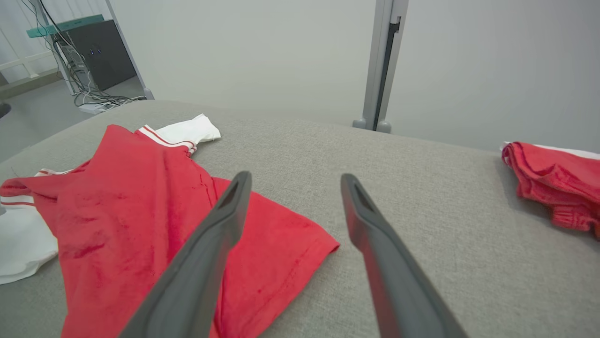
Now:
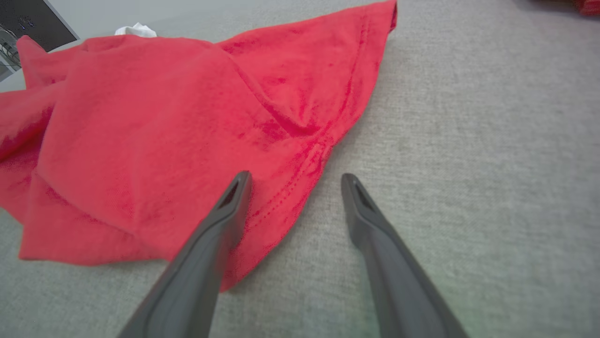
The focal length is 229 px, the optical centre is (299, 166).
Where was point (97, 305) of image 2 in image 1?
out of view
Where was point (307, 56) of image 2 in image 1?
hidden
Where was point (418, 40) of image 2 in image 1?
[433, 220]
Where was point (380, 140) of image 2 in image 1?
hidden
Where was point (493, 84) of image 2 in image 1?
[479, 278]
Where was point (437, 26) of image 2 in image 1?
[447, 209]
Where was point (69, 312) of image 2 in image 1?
out of view
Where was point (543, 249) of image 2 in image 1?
out of view
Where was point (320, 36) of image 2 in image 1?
hidden
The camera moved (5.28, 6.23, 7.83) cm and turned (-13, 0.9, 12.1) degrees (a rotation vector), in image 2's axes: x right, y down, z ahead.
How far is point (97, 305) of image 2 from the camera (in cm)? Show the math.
Match in image 1: out of view, so can't triangulate
Estimated depth ≈ 9.8 cm
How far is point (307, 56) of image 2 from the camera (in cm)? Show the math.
Match in image 1: hidden, so can't triangulate
Estimated depth ≈ 14.7 cm
